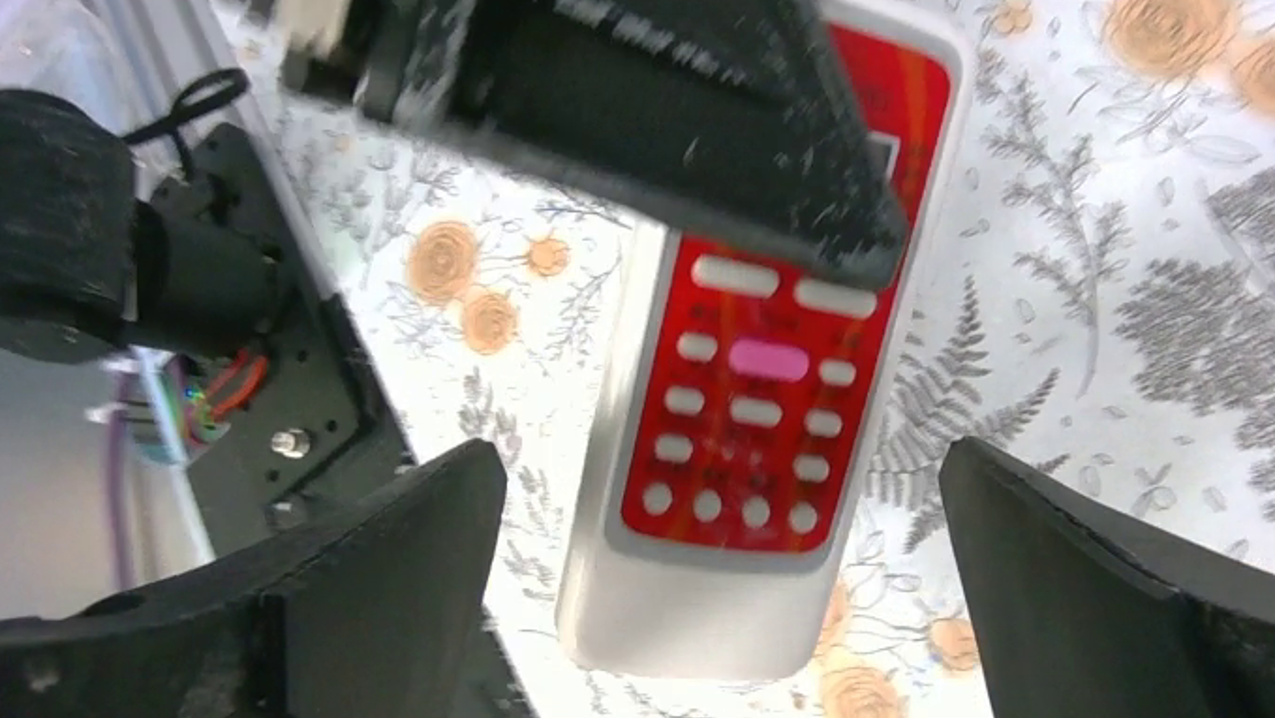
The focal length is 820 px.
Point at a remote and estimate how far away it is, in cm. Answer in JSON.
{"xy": [753, 358], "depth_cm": 14.3}
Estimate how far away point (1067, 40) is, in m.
0.285
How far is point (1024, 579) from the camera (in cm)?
10.9
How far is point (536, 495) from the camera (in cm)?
33.1
